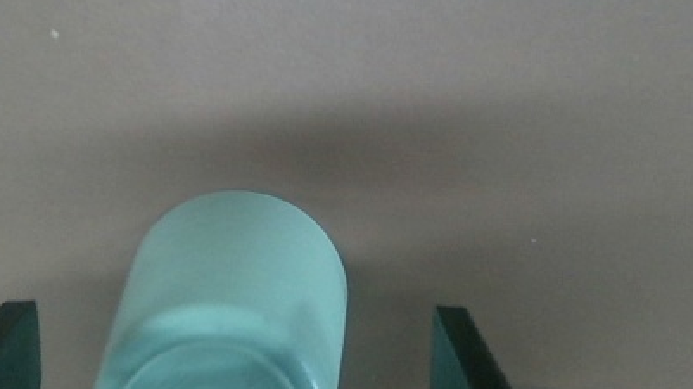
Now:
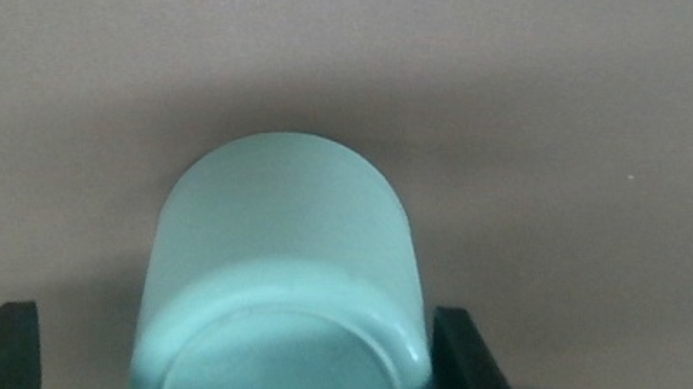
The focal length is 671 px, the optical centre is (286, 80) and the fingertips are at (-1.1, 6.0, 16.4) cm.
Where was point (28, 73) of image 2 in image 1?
[30, 132]
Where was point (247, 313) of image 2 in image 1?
[186, 347]
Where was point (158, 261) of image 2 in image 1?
[129, 292]
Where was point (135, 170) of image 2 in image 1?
[122, 208]
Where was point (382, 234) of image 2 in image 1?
[303, 284]
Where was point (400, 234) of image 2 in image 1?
[331, 278]
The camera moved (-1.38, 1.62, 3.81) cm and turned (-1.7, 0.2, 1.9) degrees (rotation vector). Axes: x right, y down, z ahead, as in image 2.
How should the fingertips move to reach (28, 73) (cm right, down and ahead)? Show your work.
In image 1: (30, 132)
Lens distortion: small
Without the rotation = (30, 132) rotated by (1.7, -0.2, -1.9) degrees = (29, 121)
Parallax in y = 121 - 73 = 48 px
Pixels from centre = 121 - 80 = 41 px
Depth = (focal length * move down - pixels from centre * move ahead) / parallax = (671 * 1.62 - 41 * 3.81) / 48 = (1087.02 - 156.21) / 48 = 930.81 / 48 = 19.4 cm
Right of the camera = (x - centre x) * depth / focal length = (28 - 286) * 19.4 / 671 = -7.5 cm
Down from the camera = (y - centre y) * depth / focal length = (73 - 80) * 19.4 / 671 = -0.2 cm
Offset = (right, down, depth) - fingertips = (-7.5, -0.2, 19.4) - (-1.1, 6.0, 16.4) = (-6.4, -6.2, 3.0) cm
Between the fingers? no
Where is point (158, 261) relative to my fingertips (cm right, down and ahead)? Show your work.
In image 1: (129, 292)
Lens distortion: small
Without the rotation = (129, 292) rotated by (1.7, -0.2, -1.9) degrees = (135, 276)
Parallax in x = 135 - 158 = -23 px
Pixels from centre = 135 - 286 = -151 px
Depth = (focal length * move right - pixels from centre * move ahead) / parallax = (671 * (-1.38) - (-151) * 3.81) / (-23) = (-925.98 - (-575.31)) / (-23) = -350.67 / (-23) = 15.2 cm
Right of the camera = (x - centre x) * depth / focal length = (158 - 286) * 15.2 / 671 = -2.9 cm
Down from the camera = (y - centre y) * depth / focal length = (261 - 80) * 15.2 / 671 = 4.1 cm
Offset = (right, down, depth) - fingertips = (-2.9, 4.1, 15.2) - (-1.1, 6.0, 16.4) = (-1.8, -1.9, -1.2) cm
Between the fingers? no
